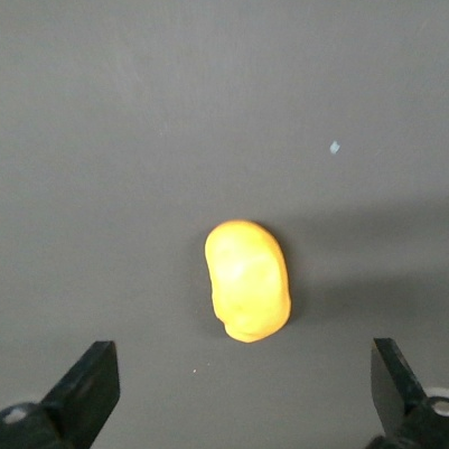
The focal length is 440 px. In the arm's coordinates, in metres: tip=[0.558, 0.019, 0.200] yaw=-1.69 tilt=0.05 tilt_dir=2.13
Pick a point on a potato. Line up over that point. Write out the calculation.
Potato: pixel (248, 281)
Going straight down, the gripper lands at: (267, 267)
Offset right in the picture: about -0.014 m
Offset up in the picture: about -0.009 m
Picture right, in the arm's axes = (cos(yaw), sin(yaw)) = (cos(-1.69), sin(-1.69)) = (-0.119, -0.993)
Picture up, in the arm's axes = (-sin(yaw), cos(yaw)) = (0.993, -0.119)
Move = offset right * picture right + offset up * picture up = -0.014 * (-0.119, -0.993) + (-0.009) * (0.993, -0.119) = (-0.007, 0.015) m
Target = tip + move = (0.558, 0.019) + (-0.007, 0.015) = (0.551, 0.034) m
Length of the move = sqrt((-0.007)^2 + 0.015^2) = 0.017 m
Already lined up (within 0.02 m)? 0.017 < 0.02, so yes
